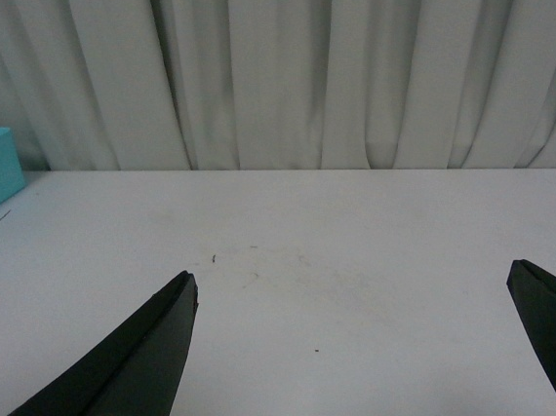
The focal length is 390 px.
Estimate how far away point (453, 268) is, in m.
0.473
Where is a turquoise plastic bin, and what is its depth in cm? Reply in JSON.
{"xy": [8, 181], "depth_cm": 58.9}
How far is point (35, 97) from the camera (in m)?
0.576
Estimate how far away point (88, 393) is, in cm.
6.4
